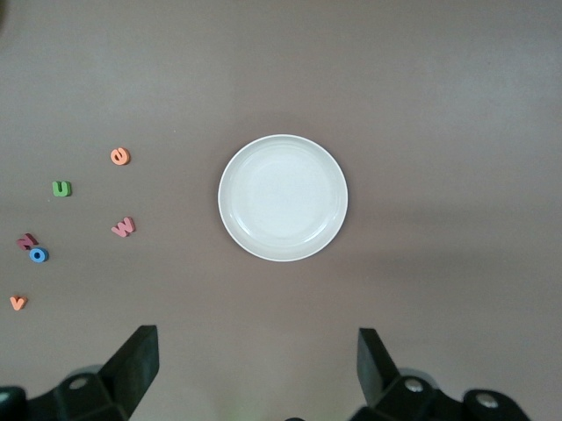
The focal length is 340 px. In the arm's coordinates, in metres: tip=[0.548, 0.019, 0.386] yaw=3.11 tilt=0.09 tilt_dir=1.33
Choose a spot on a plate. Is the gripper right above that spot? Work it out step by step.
Plate: at (284, 188)
Spot straight below the gripper: (278, 200)
Gap right in the image ~ 0.009 m
Gap up in the image ~ 0.020 m
Image right, in the arm's axes = (cos(yaw), sin(yaw)) = (cos(3.11), sin(3.11)) = (-1.000, 0.032)
Image up, in the arm's axes = (-sin(yaw), cos(yaw)) = (-0.032, -1.000)
Move = gap right * image right + gap up * image up = 0.009 * (-1.000, 0.032) + 0.020 * (-0.032, -1.000) = (-0.010, -0.020) m
Target = tip + move = (0.548, 0.019) + (-0.010, -0.020) = (0.538, -0.001) m
Distance to move = sqrt((-0.010)**2 + (-0.020)**2) = 0.022 m
Lined up (within 0.02 m)? 0.022 >= 0.02, so no
